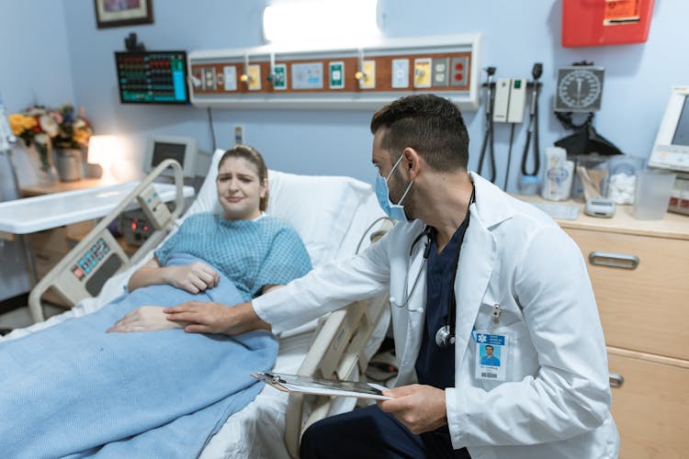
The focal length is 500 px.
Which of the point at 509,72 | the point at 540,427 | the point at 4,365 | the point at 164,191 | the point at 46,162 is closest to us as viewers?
the point at 540,427

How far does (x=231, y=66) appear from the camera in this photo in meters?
2.61

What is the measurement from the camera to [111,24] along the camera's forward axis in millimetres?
3049

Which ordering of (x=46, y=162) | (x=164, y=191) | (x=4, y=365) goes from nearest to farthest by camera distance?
(x=4, y=365), (x=164, y=191), (x=46, y=162)

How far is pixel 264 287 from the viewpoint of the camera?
5.81ft

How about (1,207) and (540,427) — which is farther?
(1,207)

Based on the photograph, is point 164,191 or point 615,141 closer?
point 615,141

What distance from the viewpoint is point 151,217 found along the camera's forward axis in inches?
87.7

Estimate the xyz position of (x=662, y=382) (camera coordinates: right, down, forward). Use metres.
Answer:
(1.05, 0.50, 1.65)

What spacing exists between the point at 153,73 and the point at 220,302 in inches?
70.2

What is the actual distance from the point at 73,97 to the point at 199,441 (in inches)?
117

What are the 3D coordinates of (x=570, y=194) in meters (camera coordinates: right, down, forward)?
(0.94, -0.15, 2.08)

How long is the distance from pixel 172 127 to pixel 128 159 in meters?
0.46

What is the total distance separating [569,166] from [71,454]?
1859 millimetres

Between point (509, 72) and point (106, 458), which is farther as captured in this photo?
point (509, 72)

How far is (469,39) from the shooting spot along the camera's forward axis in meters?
2.05

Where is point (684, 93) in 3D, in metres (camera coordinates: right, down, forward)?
(1.20, -0.48, 1.77)

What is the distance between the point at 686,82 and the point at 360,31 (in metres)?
1.31

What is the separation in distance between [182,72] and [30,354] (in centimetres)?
185

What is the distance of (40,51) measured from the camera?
3.19 m

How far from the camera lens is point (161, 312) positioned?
1.54 metres

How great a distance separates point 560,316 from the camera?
99cm

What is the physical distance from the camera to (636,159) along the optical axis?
1.95m
